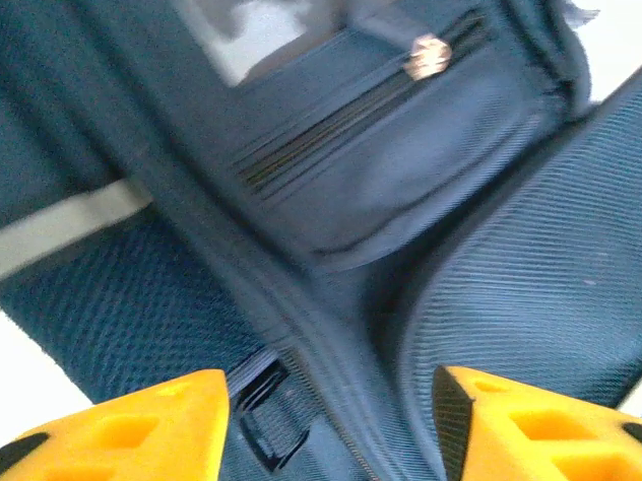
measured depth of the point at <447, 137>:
147 mm
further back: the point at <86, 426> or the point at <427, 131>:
the point at <427, 131>
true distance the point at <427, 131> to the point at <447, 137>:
10 mm
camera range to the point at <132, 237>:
128 mm
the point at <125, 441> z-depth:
72 mm
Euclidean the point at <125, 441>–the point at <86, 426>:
9 mm
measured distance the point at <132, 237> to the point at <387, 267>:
87 mm
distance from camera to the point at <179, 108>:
120 mm
